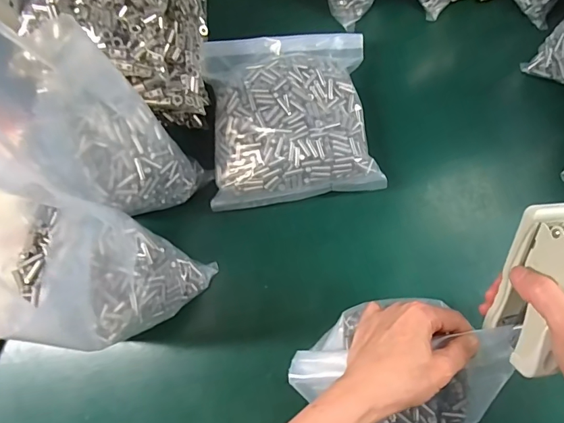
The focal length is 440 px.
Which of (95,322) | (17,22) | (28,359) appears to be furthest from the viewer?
(28,359)

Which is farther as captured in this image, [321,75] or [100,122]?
[321,75]

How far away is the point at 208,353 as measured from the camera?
0.472 meters

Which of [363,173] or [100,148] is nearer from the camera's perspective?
[100,148]

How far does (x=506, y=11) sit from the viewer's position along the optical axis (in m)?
0.543

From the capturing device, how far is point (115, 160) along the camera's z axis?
1.391 feet

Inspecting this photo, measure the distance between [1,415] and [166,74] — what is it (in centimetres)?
38.1

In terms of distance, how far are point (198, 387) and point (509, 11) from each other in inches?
23.11

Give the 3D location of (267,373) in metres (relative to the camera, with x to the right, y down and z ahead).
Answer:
(-0.014, 0.173, 0.471)

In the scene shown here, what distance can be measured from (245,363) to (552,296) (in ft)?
1.036

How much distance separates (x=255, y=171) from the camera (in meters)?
0.457

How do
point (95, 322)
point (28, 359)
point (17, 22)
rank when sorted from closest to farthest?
point (95, 322), point (17, 22), point (28, 359)

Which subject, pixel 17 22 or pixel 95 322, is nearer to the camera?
pixel 95 322

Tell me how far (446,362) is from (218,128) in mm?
323

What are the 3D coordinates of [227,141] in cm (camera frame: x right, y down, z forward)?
(-5.6, -7.4, 46.8)

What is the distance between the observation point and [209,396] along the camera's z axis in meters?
0.467

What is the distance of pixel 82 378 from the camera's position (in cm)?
46.6

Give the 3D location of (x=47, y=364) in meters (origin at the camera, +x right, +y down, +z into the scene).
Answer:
(-0.239, 0.157, 0.472)

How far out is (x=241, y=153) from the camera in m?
0.462

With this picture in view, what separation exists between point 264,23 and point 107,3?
0.709 feet

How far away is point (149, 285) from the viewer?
40.5 centimetres

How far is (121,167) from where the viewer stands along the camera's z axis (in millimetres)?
423

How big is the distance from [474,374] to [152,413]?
317 millimetres
